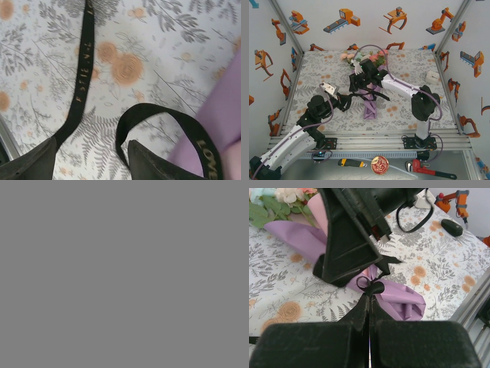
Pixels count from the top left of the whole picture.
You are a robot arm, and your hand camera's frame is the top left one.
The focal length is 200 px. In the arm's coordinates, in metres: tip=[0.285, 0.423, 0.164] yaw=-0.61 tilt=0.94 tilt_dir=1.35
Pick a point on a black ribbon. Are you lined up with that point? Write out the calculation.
Black ribbon: at (84, 73)
Spot straight below the gripper: (141, 129)
Error right in the image ≈ -0.091 m
Error up in the image ≈ 0.086 m
Image right, in the arm's axes = (cos(yaw), sin(yaw)) = (cos(-0.61), sin(-0.61)) = (0.820, -0.573)
Image up, in the arm's axes = (-sin(yaw), cos(yaw)) = (0.573, 0.820)
Move = error right × image right + error up × image up = -0.091 × (0.820, -0.573) + 0.086 × (0.573, 0.820) = (-0.025, 0.123) m
Goal = tip + move = (0.285, 0.423) + (-0.025, 0.123) = (0.260, 0.546) m
Length of the move = √((-0.025)² + 0.123²) = 0.126 m
Lined up (within 0.02 m)? 0.126 ≥ 0.02, so no
